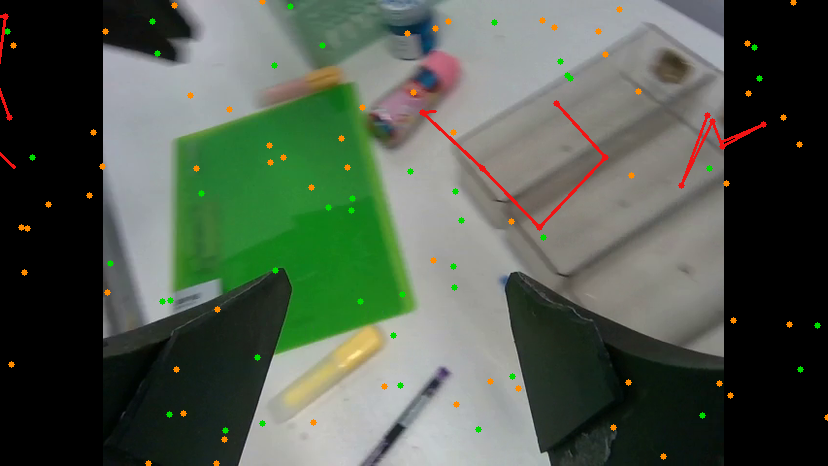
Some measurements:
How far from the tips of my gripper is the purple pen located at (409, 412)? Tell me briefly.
The gap from the gripper tips to the purple pen located at (409, 412) is around 22.1cm.
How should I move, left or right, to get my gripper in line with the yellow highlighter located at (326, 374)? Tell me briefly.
In this image, the yellow highlighter located at (326, 374) sits on the gripper's left.
